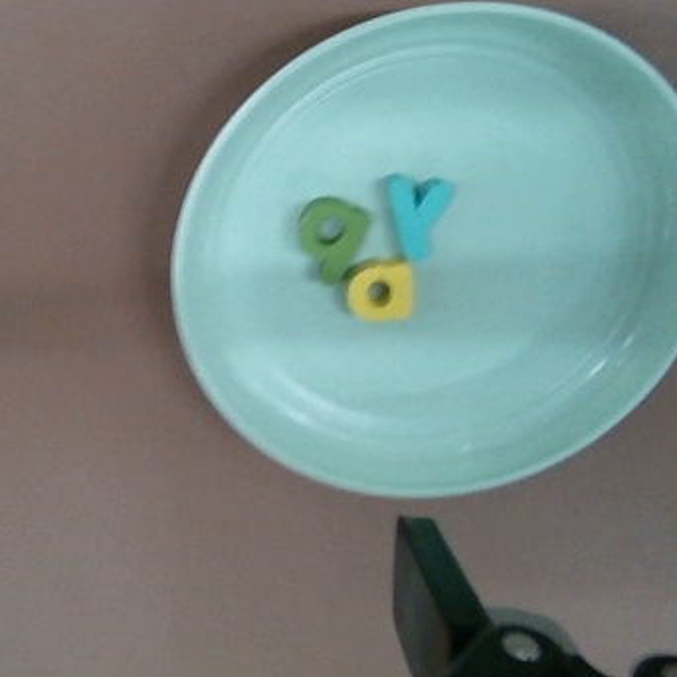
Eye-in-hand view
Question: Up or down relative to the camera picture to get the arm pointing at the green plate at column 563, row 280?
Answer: Go up to aim at the green plate.

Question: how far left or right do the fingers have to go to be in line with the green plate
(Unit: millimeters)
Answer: That's 147 mm to the right.

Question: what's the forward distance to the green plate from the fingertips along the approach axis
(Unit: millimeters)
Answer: 146 mm or so.

